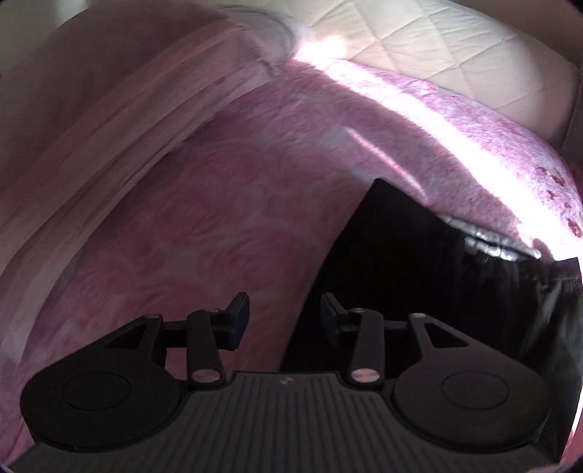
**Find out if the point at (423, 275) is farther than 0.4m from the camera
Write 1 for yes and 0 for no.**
0

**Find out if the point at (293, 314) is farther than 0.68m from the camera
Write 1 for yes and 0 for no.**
0

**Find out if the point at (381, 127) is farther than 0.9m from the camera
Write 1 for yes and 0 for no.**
0

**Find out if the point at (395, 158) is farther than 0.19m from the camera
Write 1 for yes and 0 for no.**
1

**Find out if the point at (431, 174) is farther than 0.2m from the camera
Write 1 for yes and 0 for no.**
1

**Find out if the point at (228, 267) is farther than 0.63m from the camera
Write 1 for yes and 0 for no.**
0

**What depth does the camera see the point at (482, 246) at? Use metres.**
0.312m

